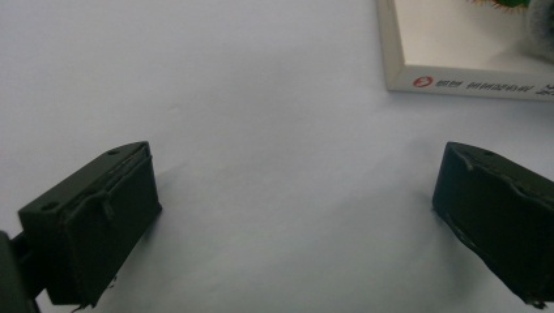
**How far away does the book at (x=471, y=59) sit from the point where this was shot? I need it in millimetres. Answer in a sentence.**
From the viewpoint of this photo, the book at (x=471, y=59) is 100 millimetres away.

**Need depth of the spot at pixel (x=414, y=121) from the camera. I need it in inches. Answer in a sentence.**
The distance between the lens and the spot at pixel (x=414, y=121) is 4.3 inches.

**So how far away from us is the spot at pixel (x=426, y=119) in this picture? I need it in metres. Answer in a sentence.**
The camera sees the spot at pixel (x=426, y=119) at a depth of 0.109 metres.

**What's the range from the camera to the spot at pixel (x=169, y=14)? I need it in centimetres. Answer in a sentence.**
The z-distance from the camera to the spot at pixel (x=169, y=14) is 12.8 centimetres.

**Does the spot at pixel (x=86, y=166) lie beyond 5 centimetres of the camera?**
yes

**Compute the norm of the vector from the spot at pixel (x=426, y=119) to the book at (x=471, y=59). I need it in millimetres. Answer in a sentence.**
The vector from the spot at pixel (x=426, y=119) to the book at (x=471, y=59) has a length of 25 millimetres.

